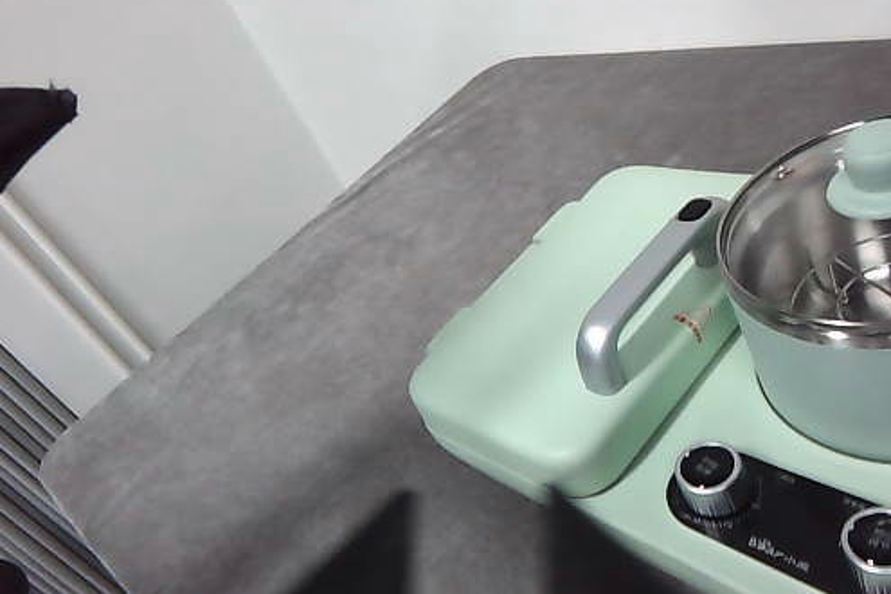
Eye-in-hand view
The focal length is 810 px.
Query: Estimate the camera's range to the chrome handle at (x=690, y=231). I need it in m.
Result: About 0.458 metres.
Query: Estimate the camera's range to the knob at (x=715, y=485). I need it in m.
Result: About 0.393 metres.
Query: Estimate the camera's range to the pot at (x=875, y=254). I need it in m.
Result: About 0.388 metres.
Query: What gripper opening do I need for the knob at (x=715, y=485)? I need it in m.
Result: About 0.031 metres.
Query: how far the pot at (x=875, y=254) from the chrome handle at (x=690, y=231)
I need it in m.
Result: About 0.100 metres.
